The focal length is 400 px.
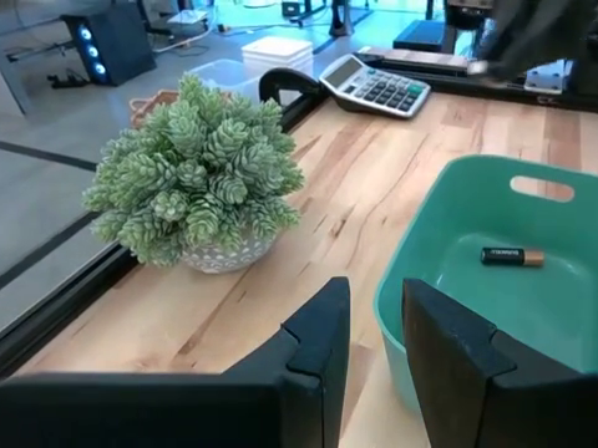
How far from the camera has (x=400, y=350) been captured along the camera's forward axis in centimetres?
18.7

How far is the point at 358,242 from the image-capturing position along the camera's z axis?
14.55 inches

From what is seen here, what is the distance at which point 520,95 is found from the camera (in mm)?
565

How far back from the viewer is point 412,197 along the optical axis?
415mm

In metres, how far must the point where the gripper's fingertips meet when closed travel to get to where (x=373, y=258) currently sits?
0.248

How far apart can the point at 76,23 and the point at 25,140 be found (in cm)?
103.5

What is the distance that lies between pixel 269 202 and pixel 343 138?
0.259m

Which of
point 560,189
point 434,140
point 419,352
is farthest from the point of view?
point 434,140

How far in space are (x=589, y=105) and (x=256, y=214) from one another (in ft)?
1.701

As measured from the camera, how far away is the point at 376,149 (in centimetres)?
49.6

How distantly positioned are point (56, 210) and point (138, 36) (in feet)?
6.818

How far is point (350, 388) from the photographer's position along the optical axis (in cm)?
25.9

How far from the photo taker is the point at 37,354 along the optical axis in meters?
0.311

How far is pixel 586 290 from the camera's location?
0.949 ft

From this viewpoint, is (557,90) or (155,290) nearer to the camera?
(155,290)

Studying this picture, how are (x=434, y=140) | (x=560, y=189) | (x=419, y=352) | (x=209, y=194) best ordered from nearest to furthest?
(x=419, y=352), (x=209, y=194), (x=560, y=189), (x=434, y=140)

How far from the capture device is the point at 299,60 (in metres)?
2.640

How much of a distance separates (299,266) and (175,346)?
0.380 feet

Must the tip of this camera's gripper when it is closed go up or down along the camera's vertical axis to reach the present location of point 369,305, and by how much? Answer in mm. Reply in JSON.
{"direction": "down", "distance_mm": 43}

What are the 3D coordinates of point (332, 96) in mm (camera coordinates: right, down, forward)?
(49, -185, 587)

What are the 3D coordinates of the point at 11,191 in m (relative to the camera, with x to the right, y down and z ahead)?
(-1.469, -0.169, 2.229)

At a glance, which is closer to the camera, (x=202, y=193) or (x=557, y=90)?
(x=202, y=193)

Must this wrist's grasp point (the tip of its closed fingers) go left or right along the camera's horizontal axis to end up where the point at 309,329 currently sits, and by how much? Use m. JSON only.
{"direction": "left", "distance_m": 0.020}

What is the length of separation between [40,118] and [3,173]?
771 millimetres

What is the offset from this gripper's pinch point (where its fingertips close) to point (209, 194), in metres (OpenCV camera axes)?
(-0.080, -0.039, 0.166)

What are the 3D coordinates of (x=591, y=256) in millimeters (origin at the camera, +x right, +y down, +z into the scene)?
(231, 26, 295)
